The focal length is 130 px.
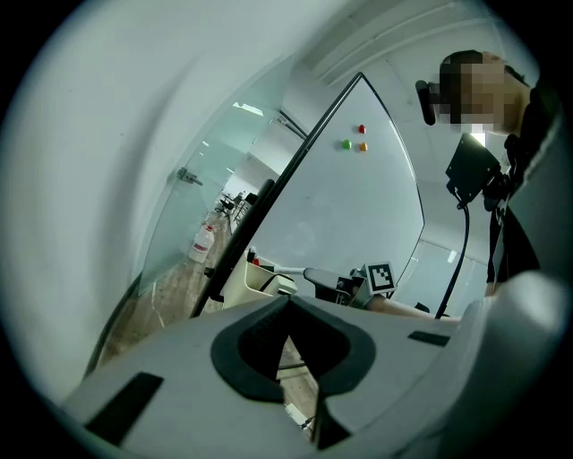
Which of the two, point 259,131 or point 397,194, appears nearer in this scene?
point 397,194

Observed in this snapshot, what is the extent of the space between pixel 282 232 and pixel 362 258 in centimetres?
38.5

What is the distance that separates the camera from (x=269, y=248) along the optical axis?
0.330m

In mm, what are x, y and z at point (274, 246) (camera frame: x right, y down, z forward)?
(-29, 44, 333)

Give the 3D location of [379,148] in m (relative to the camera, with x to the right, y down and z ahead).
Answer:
(0.346, -0.297, 0.401)

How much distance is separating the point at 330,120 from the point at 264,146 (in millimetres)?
3292

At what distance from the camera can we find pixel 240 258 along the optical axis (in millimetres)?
294

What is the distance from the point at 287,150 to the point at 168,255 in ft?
10.993

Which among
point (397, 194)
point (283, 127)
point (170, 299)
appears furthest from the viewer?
point (283, 127)

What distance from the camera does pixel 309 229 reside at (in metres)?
0.362

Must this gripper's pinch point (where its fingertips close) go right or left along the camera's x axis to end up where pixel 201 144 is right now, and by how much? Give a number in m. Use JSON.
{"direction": "left", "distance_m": 0.538}

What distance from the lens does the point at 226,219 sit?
11.028 ft

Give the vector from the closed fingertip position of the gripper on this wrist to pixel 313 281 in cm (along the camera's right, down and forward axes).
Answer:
(5.0, 6.0, 16.1)

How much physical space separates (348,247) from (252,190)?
325.5cm

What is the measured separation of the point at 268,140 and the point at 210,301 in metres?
3.465

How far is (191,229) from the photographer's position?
4.115 ft

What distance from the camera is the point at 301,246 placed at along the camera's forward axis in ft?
1.200

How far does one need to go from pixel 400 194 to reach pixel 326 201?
487mm

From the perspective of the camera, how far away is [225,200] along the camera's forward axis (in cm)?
324.0

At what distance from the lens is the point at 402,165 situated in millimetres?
493

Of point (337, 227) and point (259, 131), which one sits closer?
point (337, 227)

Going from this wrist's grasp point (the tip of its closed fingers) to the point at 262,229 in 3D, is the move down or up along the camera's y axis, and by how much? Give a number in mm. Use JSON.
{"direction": "up", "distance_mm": 52}

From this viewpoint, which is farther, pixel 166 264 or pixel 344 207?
pixel 166 264

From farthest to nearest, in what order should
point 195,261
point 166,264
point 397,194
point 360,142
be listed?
point 195,261
point 166,264
point 397,194
point 360,142

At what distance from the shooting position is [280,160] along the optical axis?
10.559 feet

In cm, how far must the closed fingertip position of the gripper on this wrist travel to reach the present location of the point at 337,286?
17.9

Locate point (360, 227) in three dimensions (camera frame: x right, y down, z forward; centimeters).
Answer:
(26.7, -0.4, 45.1)
